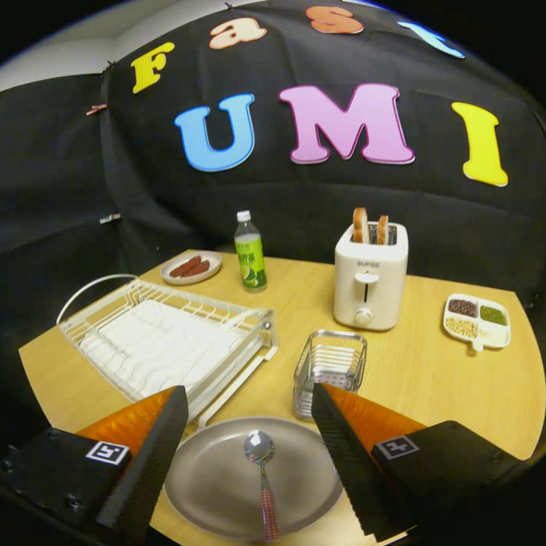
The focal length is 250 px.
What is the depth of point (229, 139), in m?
0.655
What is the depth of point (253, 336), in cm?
36.5
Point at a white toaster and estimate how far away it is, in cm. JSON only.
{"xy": [370, 264], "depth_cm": 35.5}
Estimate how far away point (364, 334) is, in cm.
41.1
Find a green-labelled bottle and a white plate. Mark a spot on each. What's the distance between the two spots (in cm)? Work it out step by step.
Green-labelled bottle: pixel (246, 235), depth ~ 52.8 cm
White plate: pixel (211, 257), depth ~ 79.6 cm
Gap in the image plane ~ 11.6 cm
Depth gap = 79.6 - 52.8 = 26.8 cm
Distance = sqrt(gap in the image plane**2 + depth gap**2) = sqrt(11.6**2 + 26.8**2) = 29.2 cm
